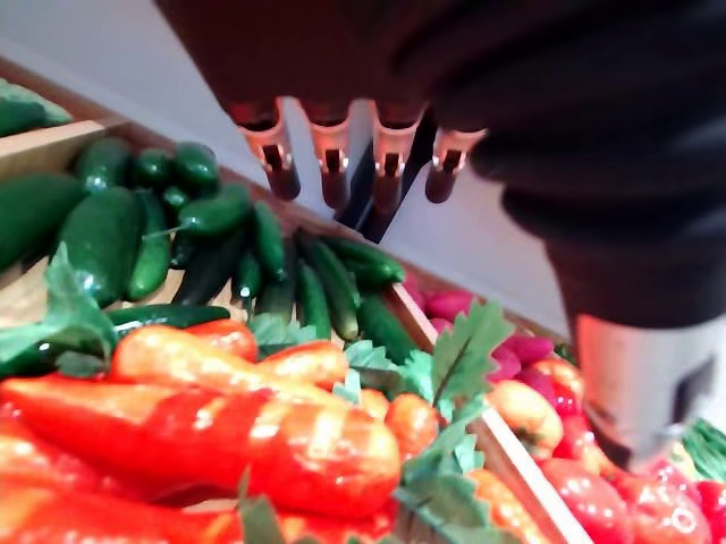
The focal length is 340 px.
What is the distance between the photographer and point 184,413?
0.101m

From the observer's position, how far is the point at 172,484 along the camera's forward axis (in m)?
0.099

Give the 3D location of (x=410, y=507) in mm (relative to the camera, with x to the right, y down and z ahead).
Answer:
(13, 76, 117)

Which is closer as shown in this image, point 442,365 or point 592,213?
point 592,213

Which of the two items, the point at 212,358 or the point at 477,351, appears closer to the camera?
the point at 212,358

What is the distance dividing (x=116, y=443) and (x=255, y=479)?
0.130 feet

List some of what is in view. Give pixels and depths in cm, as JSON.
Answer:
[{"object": "orange carrots", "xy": [285, 435], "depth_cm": 9.9}]

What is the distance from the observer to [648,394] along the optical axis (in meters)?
0.079

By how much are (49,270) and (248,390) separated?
0.339ft

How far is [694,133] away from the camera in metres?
0.046

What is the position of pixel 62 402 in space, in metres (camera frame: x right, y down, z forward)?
(-0.087, 0.034, 0.097)

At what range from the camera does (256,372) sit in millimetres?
120

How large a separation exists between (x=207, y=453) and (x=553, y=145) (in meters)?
0.111

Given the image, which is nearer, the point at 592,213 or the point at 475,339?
the point at 592,213

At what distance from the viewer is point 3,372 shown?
108 mm

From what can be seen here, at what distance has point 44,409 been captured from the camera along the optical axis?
9.5cm

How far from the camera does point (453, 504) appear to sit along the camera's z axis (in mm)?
116

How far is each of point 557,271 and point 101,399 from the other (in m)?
0.126
